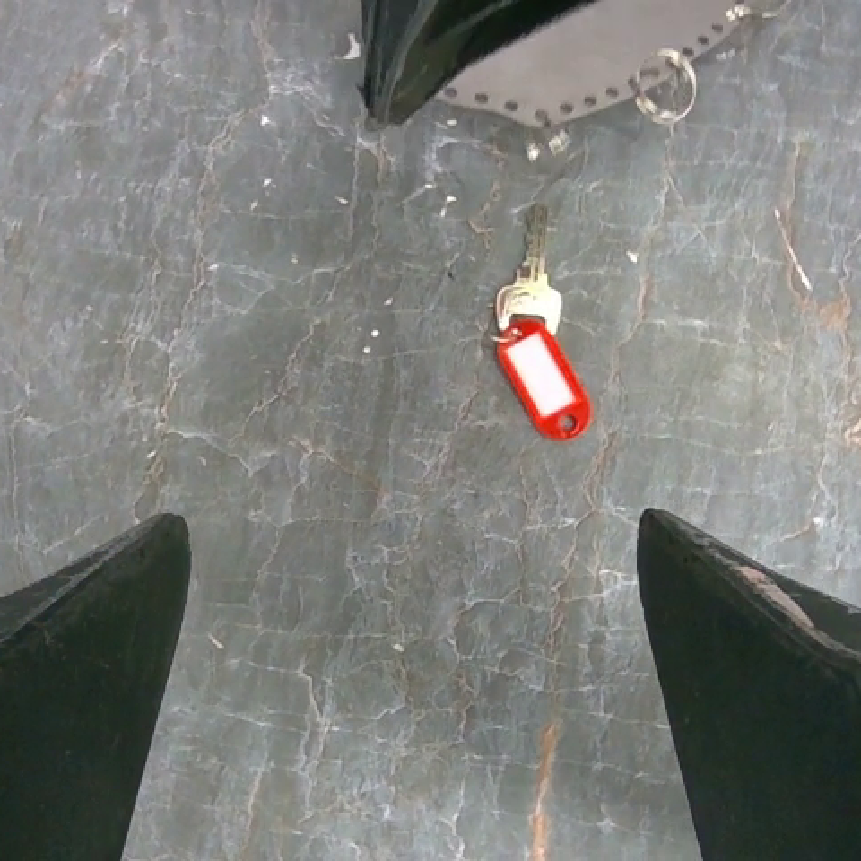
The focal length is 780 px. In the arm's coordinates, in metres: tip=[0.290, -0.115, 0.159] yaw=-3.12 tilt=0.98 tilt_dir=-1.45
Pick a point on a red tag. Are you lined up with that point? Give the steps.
Red tag: at (531, 357)
Going straight down, the gripper lands at: (469, 516)
Error right in the image ≈ 0.024 m
Error up in the image ≈ 0.059 m
Image right, in the arm's axes = (cos(yaw), sin(yaw)) = (cos(-3.12), sin(-3.12)) = (-1.000, -0.022)
Image up, in the arm's axes = (-sin(yaw), cos(yaw)) = (0.022, -1.000)
Move = error right × image right + error up × image up = 0.024 × (-1.000, -0.022) + 0.059 × (0.022, -1.000) = (-0.023, -0.060) m
Target = tip + move = (0.290, -0.115) + (-0.023, -0.060) = (0.267, -0.175) m
Distance to move = √((-0.023)² + (-0.060)²) = 0.064 m
Lined up (within 0.02 m)? 0.064 ≥ 0.02, so no
